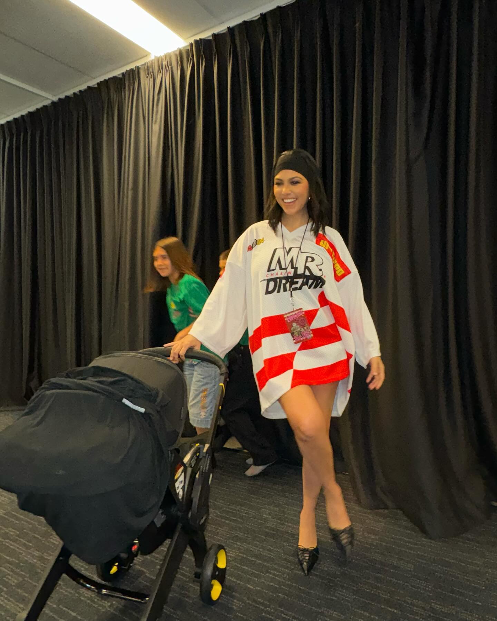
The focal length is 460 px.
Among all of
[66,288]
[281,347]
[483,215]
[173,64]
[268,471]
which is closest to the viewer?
[281,347]

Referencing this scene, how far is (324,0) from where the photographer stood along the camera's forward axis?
2.47 m

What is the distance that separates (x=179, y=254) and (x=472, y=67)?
5.62 feet

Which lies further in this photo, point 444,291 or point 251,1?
point 251,1

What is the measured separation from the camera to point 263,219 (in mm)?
2715

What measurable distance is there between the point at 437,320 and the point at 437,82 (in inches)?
45.7

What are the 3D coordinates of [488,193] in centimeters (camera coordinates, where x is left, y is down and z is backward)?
(-113, -55, -215)

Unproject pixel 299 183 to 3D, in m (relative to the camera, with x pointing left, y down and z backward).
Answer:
(-0.19, -0.48, -1.72)

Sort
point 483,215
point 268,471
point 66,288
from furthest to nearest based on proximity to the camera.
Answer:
point 66,288, point 268,471, point 483,215

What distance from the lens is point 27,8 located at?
107 inches

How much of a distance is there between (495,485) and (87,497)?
6.22ft

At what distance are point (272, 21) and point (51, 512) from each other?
273cm

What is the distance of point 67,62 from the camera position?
11.1 ft

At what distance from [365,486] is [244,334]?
996mm

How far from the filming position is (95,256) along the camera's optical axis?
374 centimetres

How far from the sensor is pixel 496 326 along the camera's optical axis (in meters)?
2.12

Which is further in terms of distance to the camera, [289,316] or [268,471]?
[268,471]

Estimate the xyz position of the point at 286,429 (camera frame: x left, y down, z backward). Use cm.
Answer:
(-23, 70, -269)

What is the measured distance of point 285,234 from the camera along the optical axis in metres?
1.75

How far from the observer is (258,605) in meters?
1.50

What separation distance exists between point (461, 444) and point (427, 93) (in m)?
1.68

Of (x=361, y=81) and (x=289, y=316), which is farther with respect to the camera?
(x=361, y=81)

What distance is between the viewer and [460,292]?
2215 mm
